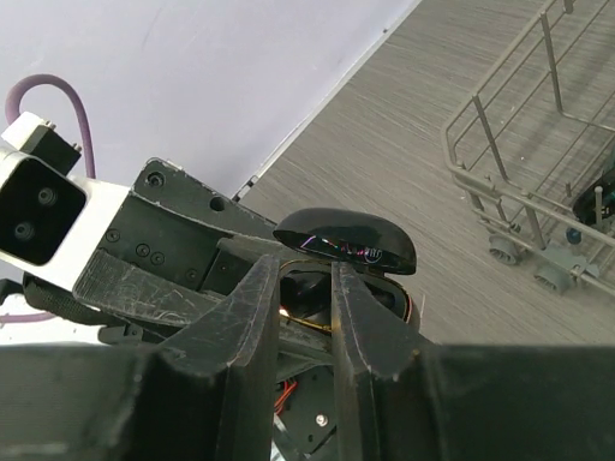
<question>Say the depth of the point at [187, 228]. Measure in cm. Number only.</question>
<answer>22.6</answer>
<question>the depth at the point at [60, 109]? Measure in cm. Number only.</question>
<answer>55.2</answer>
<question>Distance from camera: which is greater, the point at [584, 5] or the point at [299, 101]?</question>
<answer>point at [299, 101]</answer>
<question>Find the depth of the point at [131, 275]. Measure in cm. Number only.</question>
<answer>20.1</answer>
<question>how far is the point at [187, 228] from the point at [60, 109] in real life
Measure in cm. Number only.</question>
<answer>42.7</answer>
